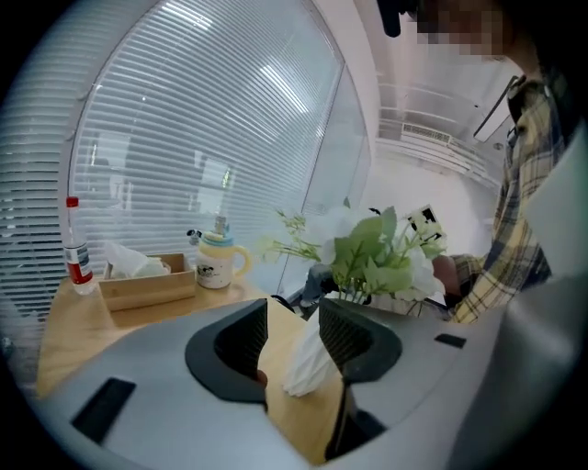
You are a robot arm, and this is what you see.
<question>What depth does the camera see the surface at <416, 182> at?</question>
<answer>approximately 7.2 ft</answer>
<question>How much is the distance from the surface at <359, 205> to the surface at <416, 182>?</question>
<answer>approximately 4.4 ft</answer>
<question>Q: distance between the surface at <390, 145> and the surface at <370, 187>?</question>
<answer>approximately 3.1 ft</answer>
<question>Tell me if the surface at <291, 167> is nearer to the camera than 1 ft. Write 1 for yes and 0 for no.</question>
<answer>0</answer>
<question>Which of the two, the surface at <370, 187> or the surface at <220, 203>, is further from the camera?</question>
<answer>the surface at <370, 187></answer>
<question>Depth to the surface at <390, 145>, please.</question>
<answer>approximately 7.0 ft</answer>
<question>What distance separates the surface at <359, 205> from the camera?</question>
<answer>approximately 8.5 ft</answer>
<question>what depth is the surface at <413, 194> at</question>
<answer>approximately 7.3 ft</answer>
